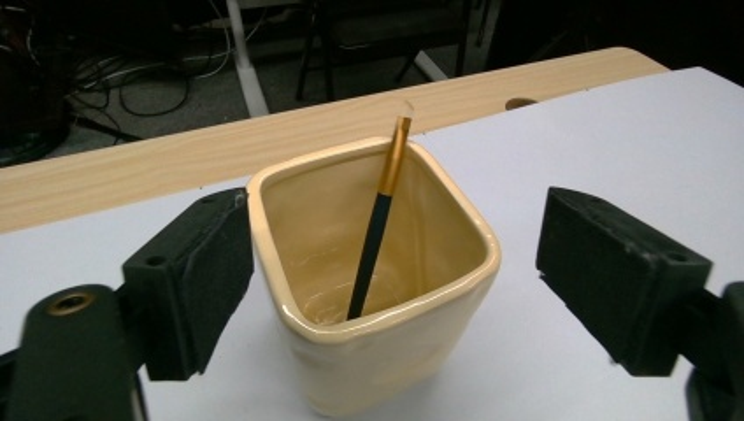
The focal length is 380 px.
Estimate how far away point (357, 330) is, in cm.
11.5
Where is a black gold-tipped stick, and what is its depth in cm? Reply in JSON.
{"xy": [388, 179], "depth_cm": 16.8}
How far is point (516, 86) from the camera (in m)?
0.46
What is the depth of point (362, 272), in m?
0.18
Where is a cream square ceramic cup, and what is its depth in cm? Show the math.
Position in the image: (362, 356)
Endpoints: (274, 303), (490, 230)
Size in the image = √((490 − 274)² + (303 − 230)²) = 228 px
True size ≈ 8.1 cm
Depth = focal length × true size ÷ size in the image = 380 × 8.1 ÷ 228 = 13.5 cm
